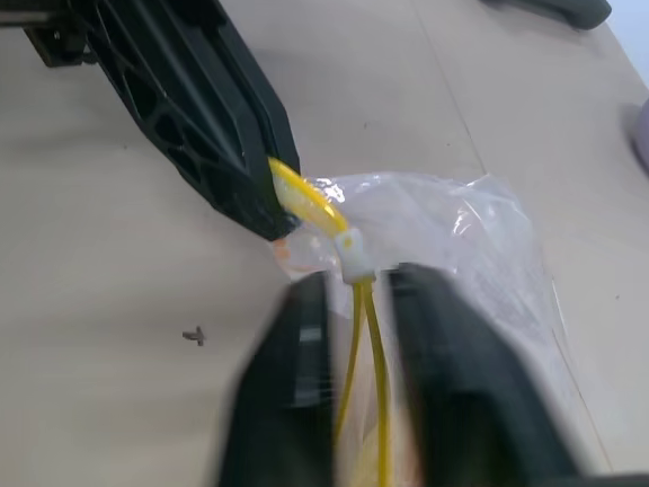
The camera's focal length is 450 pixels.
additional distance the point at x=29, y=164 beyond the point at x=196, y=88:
5.4cm
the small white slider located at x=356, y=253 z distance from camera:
9.4cm
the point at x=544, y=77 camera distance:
39.4cm
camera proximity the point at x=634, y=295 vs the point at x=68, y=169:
The point at x=68, y=169
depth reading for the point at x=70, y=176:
15.8cm
